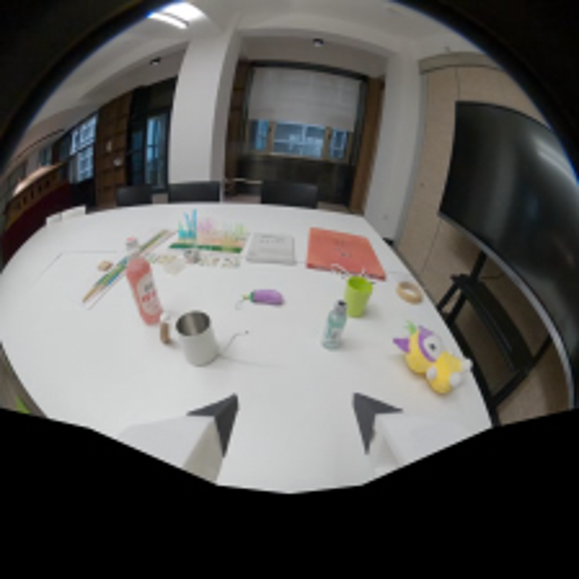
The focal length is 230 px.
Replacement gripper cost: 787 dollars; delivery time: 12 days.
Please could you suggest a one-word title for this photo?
Tabletop
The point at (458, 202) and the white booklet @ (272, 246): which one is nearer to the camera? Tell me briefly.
Going with the white booklet @ (272, 246).
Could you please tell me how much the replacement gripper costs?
787 dollars
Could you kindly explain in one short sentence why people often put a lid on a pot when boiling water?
A lid keeps the heat in, so the water boils sooner.
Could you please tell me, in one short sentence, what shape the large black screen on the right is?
The large black screen is rectangular.
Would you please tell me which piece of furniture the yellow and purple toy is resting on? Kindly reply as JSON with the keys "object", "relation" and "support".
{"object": "yellow and purple toy", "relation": "on", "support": "white table"}
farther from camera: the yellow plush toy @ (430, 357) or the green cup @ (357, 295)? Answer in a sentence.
It would be the green cup.
